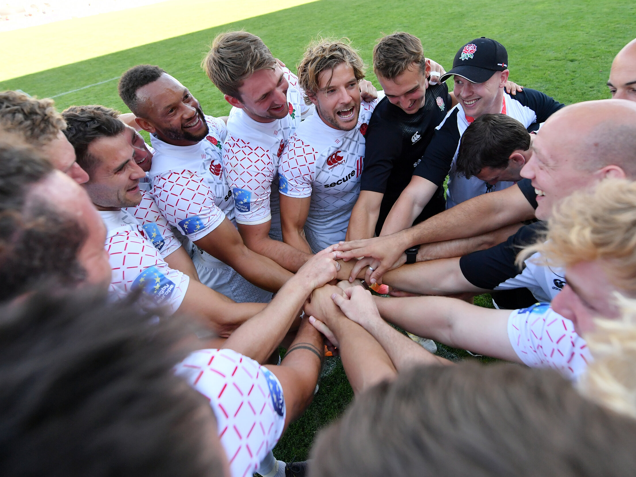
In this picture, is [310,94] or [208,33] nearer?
[310,94]

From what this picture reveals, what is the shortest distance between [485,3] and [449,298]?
571 inches

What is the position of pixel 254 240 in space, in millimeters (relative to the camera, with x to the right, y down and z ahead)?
(-494, 13, 3167)

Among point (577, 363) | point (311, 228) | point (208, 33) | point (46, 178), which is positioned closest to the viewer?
point (46, 178)

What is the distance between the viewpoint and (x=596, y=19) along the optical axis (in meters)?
10.2

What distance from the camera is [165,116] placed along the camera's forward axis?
3006 millimetres

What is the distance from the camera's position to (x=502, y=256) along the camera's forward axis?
242 cm

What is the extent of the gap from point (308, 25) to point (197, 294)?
15.1 m

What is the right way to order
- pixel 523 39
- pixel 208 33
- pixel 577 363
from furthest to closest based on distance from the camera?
pixel 208 33
pixel 523 39
pixel 577 363

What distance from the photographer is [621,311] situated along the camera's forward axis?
35.4 inches

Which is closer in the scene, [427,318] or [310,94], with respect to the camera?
[427,318]

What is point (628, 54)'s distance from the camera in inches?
109

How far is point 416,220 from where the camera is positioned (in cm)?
363

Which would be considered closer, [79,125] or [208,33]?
[79,125]

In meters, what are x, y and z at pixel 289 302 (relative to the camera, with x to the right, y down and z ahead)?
(-0.17, 0.38, 2.42)

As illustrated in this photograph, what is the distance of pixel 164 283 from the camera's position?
2196 mm

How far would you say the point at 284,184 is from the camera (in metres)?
3.17

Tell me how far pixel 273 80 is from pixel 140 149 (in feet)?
3.81

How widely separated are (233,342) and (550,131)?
78.0 inches

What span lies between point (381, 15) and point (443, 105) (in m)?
12.6

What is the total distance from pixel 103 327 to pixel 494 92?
3.66 meters

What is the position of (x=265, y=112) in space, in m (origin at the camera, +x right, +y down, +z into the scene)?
(-0.42, -1.00, 3.24)

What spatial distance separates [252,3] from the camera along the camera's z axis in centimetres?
2162
